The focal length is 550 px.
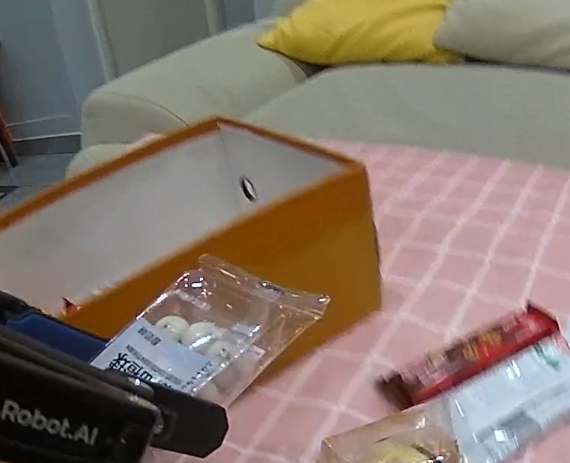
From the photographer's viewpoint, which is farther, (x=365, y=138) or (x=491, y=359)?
(x=365, y=138)

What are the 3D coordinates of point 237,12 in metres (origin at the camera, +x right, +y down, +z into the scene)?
(-0.298, -1.228, 2.973)

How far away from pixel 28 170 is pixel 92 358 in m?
2.57

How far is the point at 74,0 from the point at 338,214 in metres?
2.38

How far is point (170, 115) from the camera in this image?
0.93m

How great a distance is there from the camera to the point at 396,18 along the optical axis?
0.99 m

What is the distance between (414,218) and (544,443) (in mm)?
272

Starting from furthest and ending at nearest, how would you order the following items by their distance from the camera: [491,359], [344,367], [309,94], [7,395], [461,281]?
1. [309,94]
2. [461,281]
3. [344,367]
4. [491,359]
5. [7,395]

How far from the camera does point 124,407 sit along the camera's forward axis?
0.11 metres

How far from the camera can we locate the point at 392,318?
0.39m

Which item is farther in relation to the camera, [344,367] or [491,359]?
[344,367]

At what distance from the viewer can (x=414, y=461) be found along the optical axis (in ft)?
0.42

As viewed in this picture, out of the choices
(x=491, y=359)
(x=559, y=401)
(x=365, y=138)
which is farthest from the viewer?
(x=365, y=138)

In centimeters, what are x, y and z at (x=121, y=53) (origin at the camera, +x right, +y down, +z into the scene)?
(-80.2, -87.8, 255.6)

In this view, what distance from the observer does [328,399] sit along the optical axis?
1.101 ft

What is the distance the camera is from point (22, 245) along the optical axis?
44.6 cm

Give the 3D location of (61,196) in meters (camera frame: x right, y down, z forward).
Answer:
(-0.191, -0.037, 0.455)

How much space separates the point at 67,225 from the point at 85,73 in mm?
2171

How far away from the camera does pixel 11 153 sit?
8.574 ft

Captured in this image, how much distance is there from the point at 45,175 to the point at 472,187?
2.17 metres

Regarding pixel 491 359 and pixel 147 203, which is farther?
pixel 147 203

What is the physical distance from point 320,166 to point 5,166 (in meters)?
2.71

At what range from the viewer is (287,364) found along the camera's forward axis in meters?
0.37
